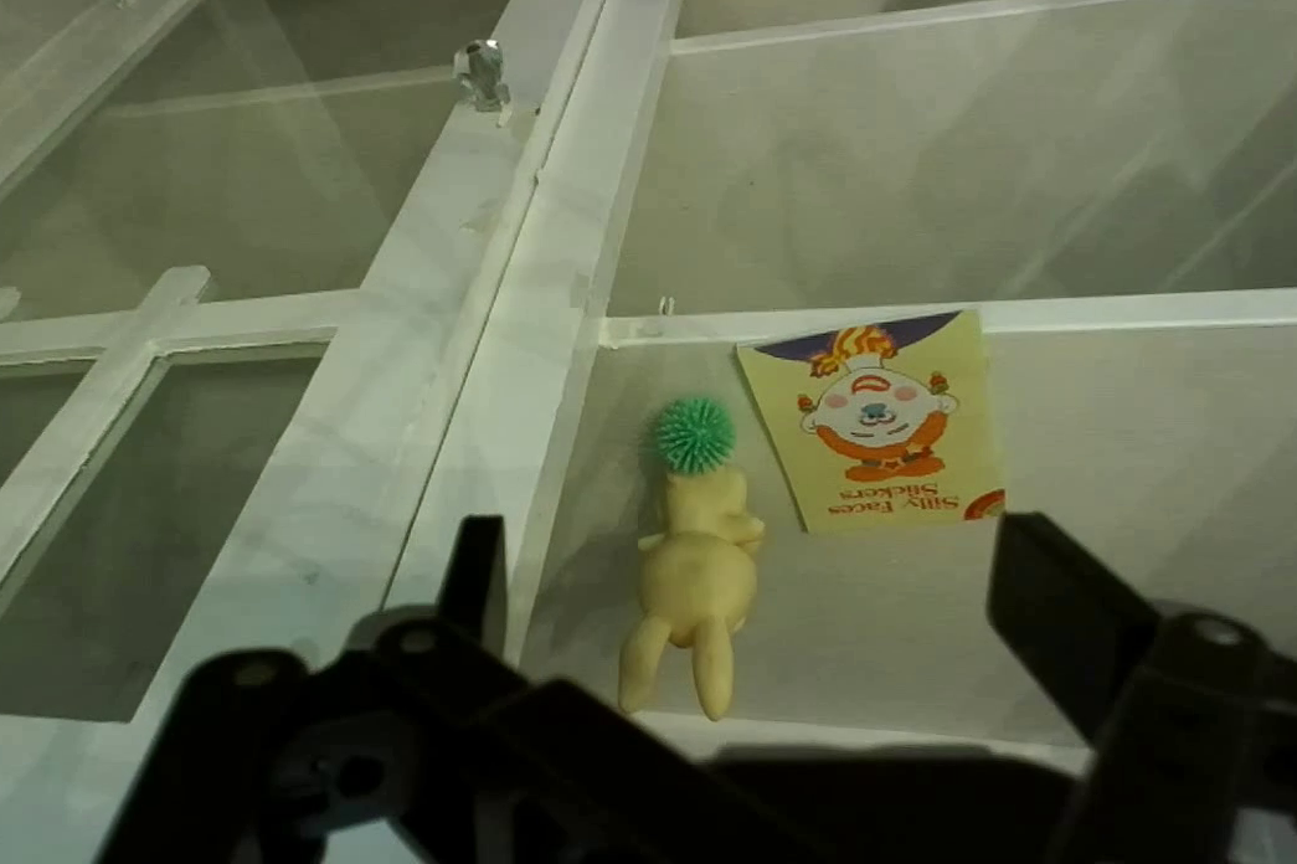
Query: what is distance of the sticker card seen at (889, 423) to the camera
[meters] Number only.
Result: 0.441
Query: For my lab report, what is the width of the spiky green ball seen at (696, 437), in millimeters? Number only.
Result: 42
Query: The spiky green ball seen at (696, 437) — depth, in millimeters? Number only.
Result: 439
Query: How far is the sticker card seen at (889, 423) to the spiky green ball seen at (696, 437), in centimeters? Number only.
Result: 9.4
